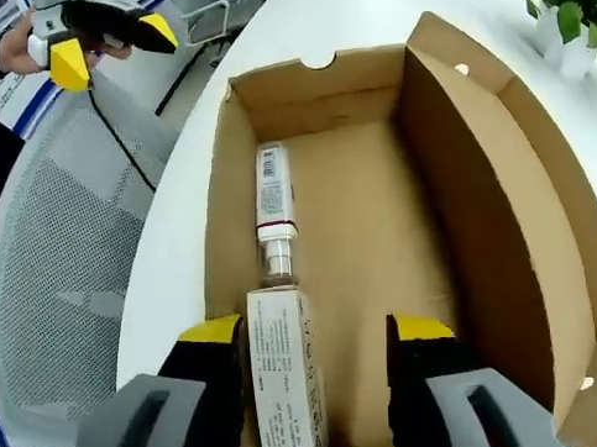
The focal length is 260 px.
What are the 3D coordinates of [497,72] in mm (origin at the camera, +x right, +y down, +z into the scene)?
(206, -155, 177)

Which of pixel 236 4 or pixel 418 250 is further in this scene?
pixel 236 4

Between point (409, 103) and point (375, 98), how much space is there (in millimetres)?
33

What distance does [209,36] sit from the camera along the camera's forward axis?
1.211 metres

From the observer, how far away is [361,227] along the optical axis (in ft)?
0.655

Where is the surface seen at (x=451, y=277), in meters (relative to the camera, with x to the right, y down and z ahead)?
(0.113, 0.042, 0.168)

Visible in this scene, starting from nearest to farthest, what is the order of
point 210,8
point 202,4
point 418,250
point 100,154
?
1. point 418,250
2. point 100,154
3. point 210,8
4. point 202,4

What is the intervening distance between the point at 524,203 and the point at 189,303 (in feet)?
0.834

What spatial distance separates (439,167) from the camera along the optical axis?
17.2cm

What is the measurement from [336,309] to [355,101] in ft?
0.577

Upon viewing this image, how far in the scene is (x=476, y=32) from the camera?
0.295 m

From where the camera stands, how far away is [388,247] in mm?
189

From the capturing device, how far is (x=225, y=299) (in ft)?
0.418

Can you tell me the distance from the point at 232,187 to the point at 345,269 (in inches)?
3.92

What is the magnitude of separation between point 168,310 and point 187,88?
2.082 metres

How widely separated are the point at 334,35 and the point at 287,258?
14.49 inches

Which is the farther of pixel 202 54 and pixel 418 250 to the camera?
pixel 202 54

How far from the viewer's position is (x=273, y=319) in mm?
126

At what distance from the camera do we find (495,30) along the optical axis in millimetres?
295

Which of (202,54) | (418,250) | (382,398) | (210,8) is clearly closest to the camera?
(382,398)

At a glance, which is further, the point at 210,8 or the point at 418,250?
the point at 210,8

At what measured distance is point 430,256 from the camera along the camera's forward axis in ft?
0.585

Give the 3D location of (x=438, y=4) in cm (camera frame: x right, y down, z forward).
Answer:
(30.7, -48.7, 36.1)
